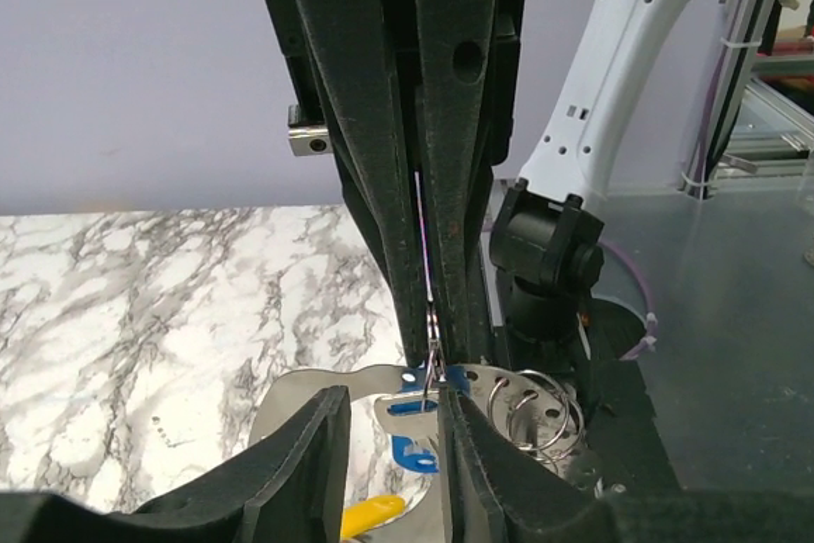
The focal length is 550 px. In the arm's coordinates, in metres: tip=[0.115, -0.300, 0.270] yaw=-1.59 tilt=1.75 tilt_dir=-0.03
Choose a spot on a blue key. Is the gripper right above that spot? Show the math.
Blue key: pixel (414, 448)
Where the gripper would land: below the picture
Offset right in the picture ≈ 0.004 m
Offset up in the picture ≈ 0.011 m
Picture right, in the arm's axes = (cos(yaw), sin(yaw)) = (cos(-1.59), sin(-1.59)) = (-0.019, -1.000)
Picture up, in the arm's axes = (-sin(yaw), cos(yaw)) = (1.000, -0.019)
Move = offset right · picture right + offset up · picture up = 0.004 · (-0.019, -1.000) + 0.011 · (1.000, -0.019) = (0.011, -0.004) m
New position = tip + move = (0.115, -0.300) + (0.011, -0.004) = (0.126, -0.304) m
Length of the move = √(0.011² + (-0.004)²) = 0.012 m
Lined up (within 0.02 m)? 0.012 < 0.02, so yes
